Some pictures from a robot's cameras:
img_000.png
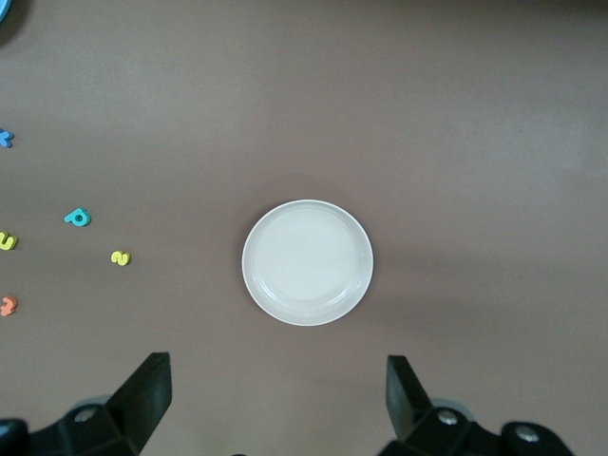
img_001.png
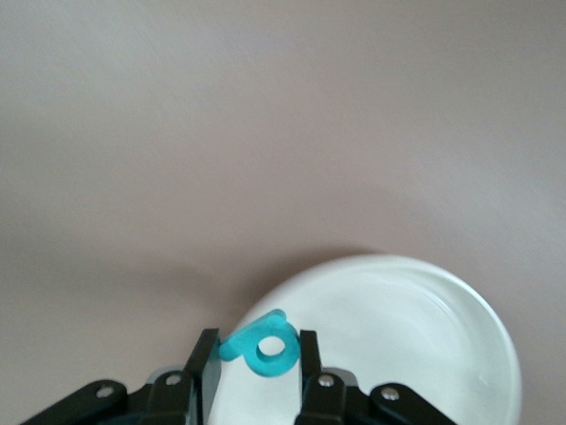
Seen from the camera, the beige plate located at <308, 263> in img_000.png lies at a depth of 22.7 inches.
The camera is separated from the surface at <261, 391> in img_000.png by 24.4 inches.
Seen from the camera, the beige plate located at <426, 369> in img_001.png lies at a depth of 9.7 inches.
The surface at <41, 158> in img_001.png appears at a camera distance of 8.4 inches.
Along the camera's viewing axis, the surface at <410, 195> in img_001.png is 9.4 inches out.
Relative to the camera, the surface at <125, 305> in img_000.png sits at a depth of 23.2 inches.
